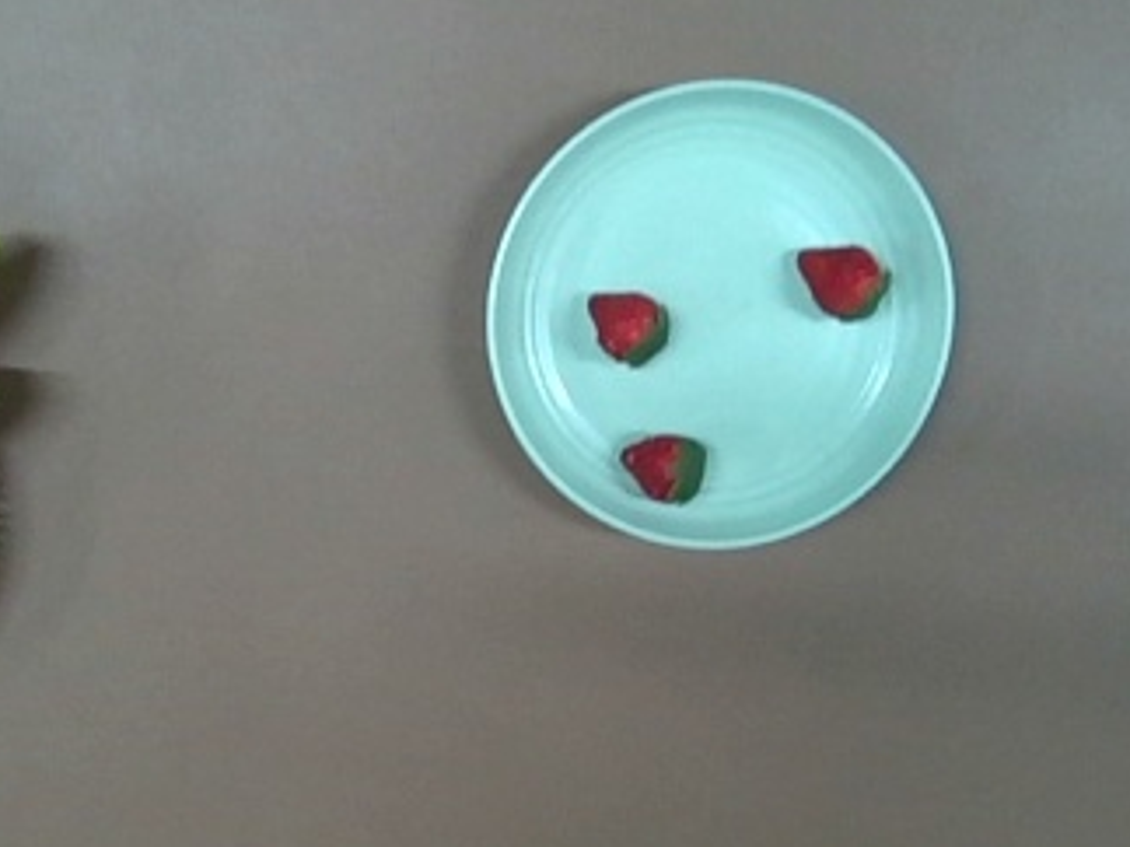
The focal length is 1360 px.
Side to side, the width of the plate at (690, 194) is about 19.8 cm.
